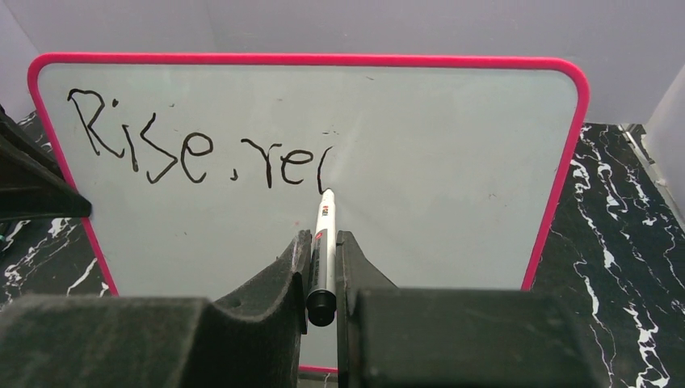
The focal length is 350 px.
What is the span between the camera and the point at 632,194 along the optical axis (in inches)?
19.58

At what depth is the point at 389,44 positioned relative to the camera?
0.597m

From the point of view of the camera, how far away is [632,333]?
0.365 metres

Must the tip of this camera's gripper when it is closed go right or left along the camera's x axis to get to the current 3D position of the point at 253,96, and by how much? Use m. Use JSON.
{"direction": "left", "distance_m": 0.048}

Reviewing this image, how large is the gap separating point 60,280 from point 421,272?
0.439 metres

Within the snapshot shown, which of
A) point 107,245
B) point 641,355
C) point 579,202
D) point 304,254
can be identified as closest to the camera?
point 304,254

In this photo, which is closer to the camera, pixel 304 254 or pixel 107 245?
pixel 304 254

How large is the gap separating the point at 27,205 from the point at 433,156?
0.919 ft

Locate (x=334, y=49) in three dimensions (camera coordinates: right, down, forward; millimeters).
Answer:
(-15, -264, 622)

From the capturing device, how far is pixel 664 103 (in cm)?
57.9

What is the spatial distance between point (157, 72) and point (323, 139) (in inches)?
4.35

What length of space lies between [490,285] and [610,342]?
21.2 cm

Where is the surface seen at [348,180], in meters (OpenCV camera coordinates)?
(0.004, -0.011, 0.236)

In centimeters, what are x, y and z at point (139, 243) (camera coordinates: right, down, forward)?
(-16.5, 3.7, 28.1)

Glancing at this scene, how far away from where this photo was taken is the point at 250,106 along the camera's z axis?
8.63 inches

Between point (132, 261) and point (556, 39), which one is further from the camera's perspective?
point (556, 39)

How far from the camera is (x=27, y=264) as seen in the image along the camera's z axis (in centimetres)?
44.1

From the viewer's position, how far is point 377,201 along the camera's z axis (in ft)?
0.788

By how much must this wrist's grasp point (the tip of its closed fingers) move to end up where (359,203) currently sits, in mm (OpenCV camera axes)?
(19, -14, 93)

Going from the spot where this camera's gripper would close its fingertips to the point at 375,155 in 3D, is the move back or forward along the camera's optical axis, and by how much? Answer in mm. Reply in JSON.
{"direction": "forward", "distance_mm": 76}

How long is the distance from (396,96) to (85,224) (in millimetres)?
262

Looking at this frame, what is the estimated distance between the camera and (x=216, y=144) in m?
0.234

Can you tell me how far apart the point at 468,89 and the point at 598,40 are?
0.505 m

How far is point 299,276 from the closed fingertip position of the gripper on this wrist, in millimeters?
57

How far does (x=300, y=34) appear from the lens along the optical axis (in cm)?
61.5

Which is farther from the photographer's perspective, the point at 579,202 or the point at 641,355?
the point at 579,202

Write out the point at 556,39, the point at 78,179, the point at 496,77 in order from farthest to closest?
the point at 556,39, the point at 78,179, the point at 496,77
